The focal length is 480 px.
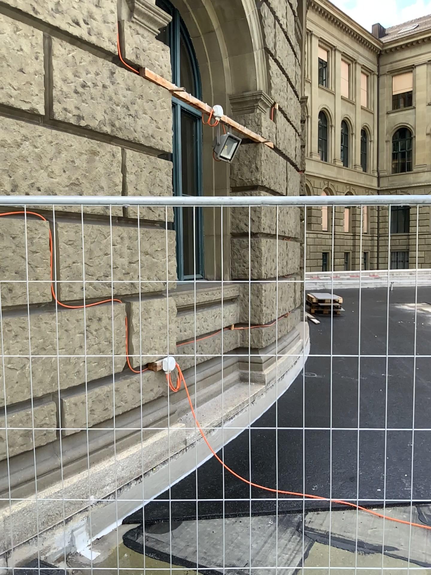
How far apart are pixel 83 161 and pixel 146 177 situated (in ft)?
1.98

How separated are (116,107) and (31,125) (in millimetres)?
677

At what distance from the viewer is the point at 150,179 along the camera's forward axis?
11.2 feet

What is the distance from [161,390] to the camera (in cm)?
353

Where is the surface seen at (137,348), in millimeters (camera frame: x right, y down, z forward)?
(-504, 395, 3039)

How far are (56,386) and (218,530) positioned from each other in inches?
52.8

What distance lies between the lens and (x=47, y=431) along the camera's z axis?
263 centimetres

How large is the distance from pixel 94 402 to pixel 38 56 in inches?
78.9

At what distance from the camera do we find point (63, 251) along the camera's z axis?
8.72ft

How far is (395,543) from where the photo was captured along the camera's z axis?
2.84 m

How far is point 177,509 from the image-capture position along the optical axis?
313 centimetres

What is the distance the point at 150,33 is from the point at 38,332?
2.28 m

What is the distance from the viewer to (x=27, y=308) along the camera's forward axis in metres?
2.28

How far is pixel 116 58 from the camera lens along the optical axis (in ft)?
10.1

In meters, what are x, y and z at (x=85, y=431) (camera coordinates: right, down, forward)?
(-0.80, 0.88, 2.92)

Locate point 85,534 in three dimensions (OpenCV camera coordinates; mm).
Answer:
(-768, 1457, 2811)

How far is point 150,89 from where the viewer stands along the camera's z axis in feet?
11.0
